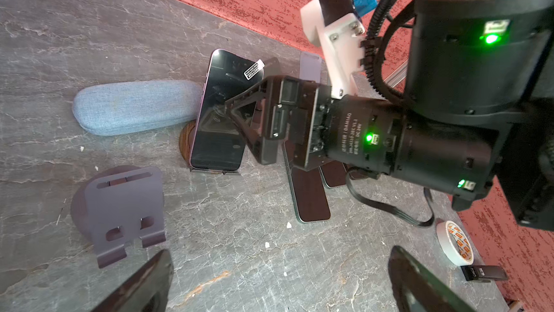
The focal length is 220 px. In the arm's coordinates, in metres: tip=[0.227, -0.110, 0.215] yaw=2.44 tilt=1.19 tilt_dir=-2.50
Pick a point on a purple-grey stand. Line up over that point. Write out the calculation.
Purple-grey stand: pixel (116, 207)
Spot straight below the gripper: (185, 296)
Offset right in the image ≈ -0.086 m
Offset up in the image ≈ 0.058 m
Image right, in the arm's axes = (cos(yaw), sin(yaw)) = (cos(2.44), sin(2.44)) = (-0.764, 0.645)
Image up, in the arm's axes = (-sin(yaw), cos(yaw)) = (-0.645, -0.764)
Move = offset right * image right + offset up * image up = -0.086 * (-0.764, 0.645) + 0.058 * (-0.645, -0.764) = (0.028, -0.100) m
Target = tip + move = (0.227, -0.110) + (0.028, -0.100) = (0.255, -0.210) m
Length of the move = sqrt(0.028^2 + (-0.100)^2) = 0.104 m
Lined up before the move (within 0.02 m)? 0.104 >= 0.02, so no
